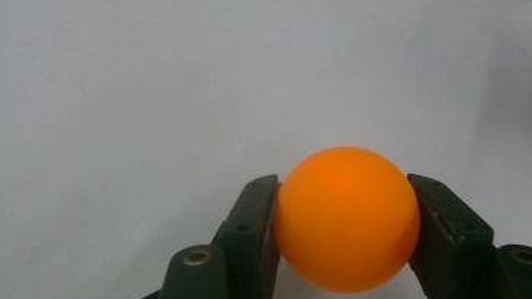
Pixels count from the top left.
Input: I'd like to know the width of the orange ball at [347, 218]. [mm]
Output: 33 mm.
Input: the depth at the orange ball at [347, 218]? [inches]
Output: 2.7 in.
